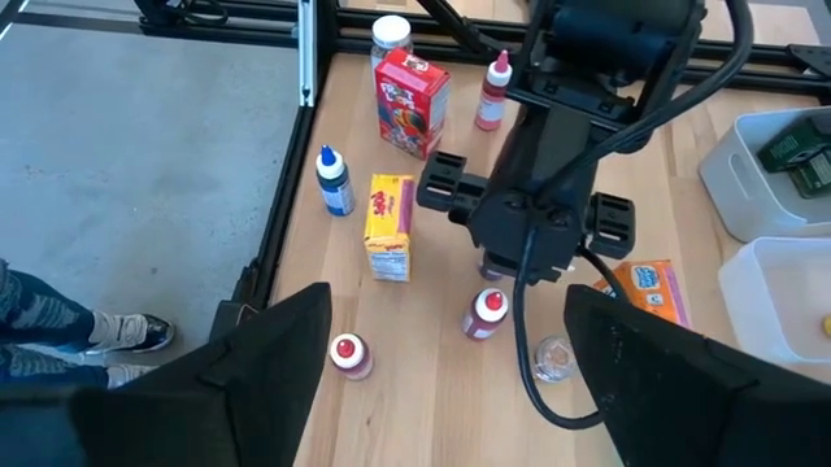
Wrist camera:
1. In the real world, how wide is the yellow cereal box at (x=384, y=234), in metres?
0.038 metres
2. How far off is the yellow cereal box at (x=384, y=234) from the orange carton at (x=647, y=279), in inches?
9.0 inches
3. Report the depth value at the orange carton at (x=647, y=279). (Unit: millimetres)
358 millimetres
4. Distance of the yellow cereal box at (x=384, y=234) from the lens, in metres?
0.373 metres
